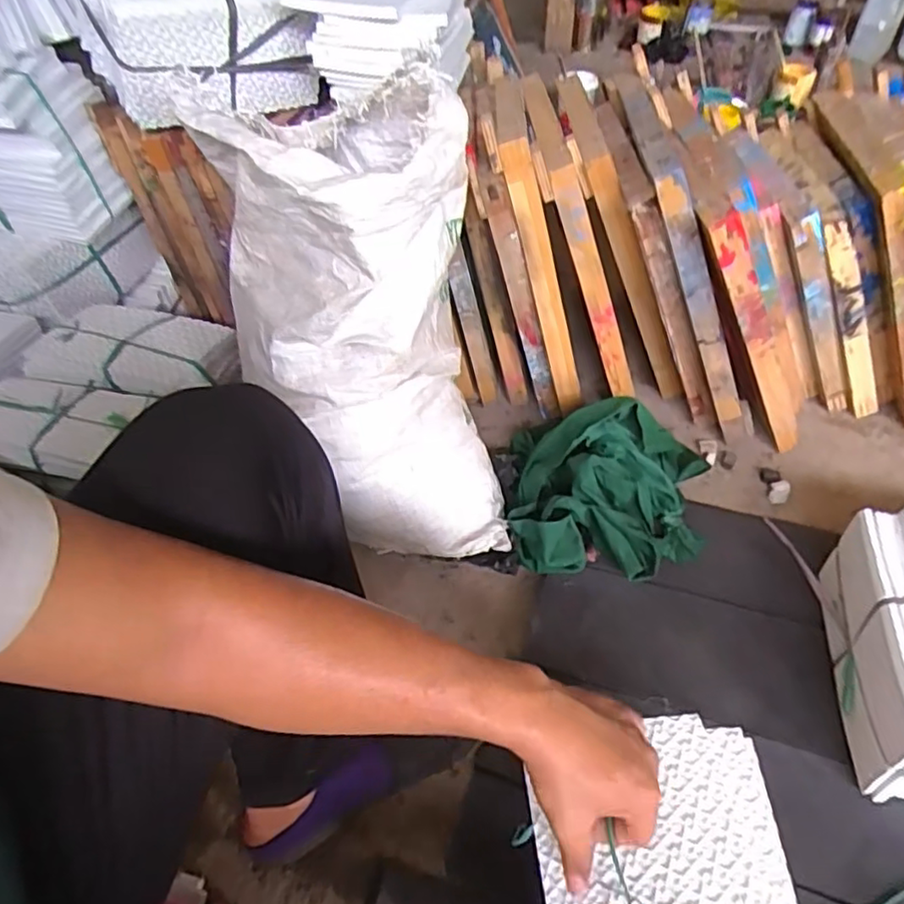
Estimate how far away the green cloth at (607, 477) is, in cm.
93.3
